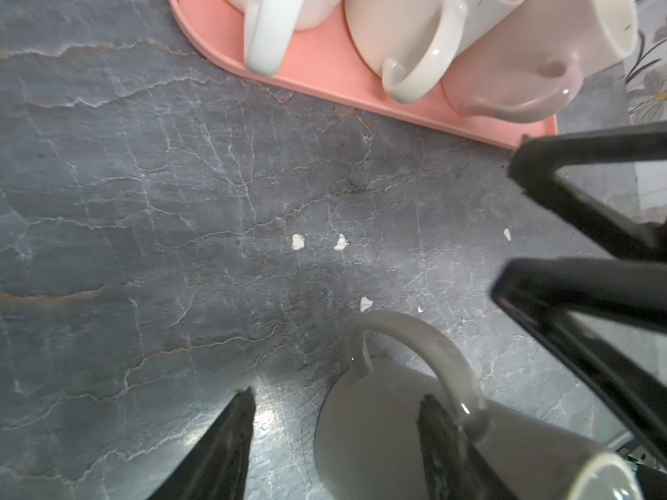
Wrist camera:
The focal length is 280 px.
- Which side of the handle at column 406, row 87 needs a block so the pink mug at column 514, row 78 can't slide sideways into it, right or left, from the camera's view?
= right
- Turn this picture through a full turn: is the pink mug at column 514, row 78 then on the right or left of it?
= right
